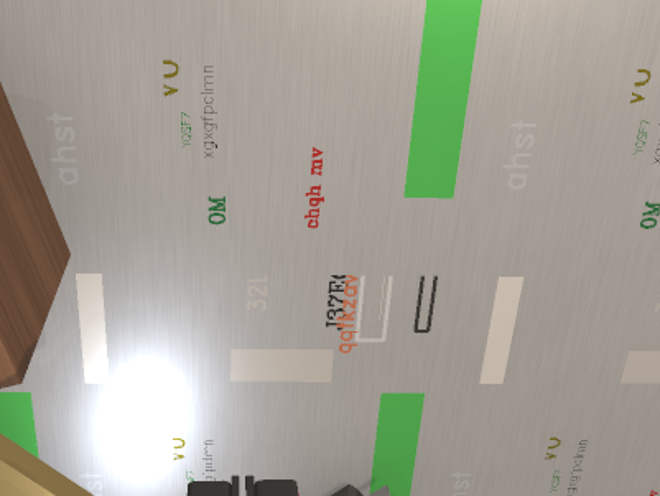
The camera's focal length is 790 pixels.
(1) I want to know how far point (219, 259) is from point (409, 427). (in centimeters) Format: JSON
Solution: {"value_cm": 11.3}
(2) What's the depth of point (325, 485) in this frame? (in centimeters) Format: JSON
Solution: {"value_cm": 35.2}
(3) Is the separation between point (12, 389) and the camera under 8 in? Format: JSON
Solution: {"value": false}
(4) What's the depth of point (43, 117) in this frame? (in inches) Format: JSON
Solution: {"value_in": 10.2}
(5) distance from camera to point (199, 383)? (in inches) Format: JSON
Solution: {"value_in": 12.6}
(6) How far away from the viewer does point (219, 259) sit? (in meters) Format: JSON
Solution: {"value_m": 0.293}
